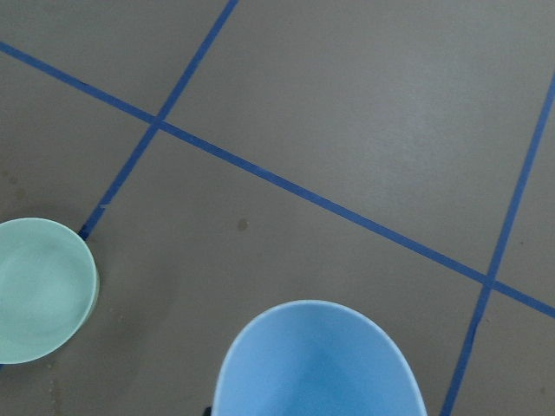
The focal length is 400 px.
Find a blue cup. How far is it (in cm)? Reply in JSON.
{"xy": [288, 348], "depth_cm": 15.2}
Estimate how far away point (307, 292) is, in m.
0.40
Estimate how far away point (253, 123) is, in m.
0.44
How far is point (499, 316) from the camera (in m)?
0.41
